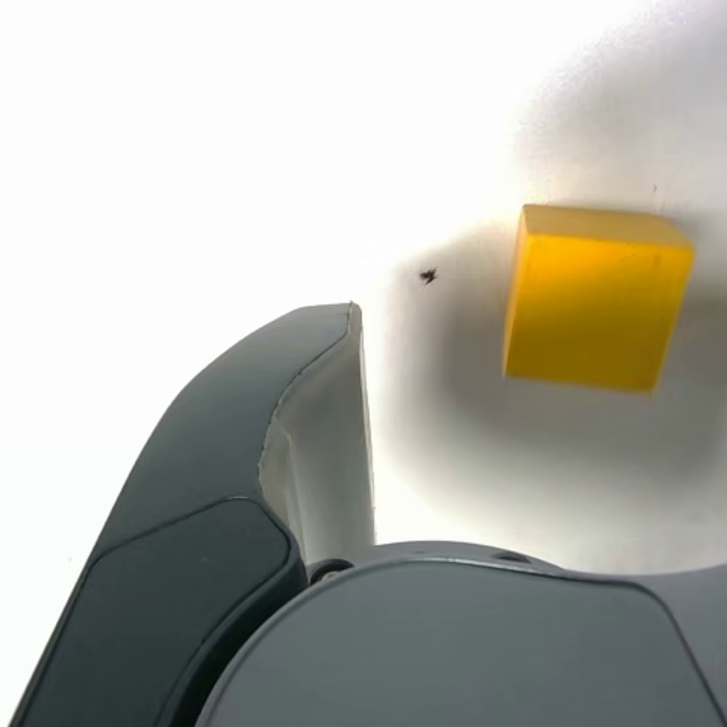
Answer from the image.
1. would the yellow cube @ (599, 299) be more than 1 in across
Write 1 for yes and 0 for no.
1
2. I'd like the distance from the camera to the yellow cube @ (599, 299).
Around 14.7 cm.
